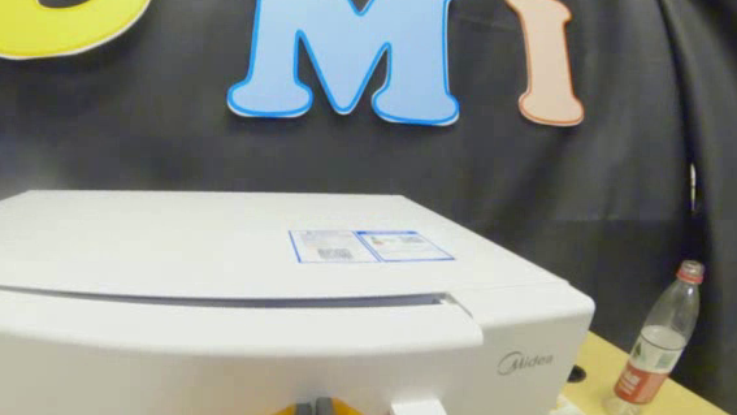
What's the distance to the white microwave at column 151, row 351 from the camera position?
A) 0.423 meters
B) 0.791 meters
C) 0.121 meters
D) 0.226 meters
C)
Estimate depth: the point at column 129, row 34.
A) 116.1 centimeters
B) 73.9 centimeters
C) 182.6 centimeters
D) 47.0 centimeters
D)
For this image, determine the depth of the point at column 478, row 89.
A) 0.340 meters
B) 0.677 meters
B)
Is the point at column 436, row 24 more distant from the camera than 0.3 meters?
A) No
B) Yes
B)
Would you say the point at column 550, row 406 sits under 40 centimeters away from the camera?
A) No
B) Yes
B)
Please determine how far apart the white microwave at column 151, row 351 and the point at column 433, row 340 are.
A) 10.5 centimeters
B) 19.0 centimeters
A)
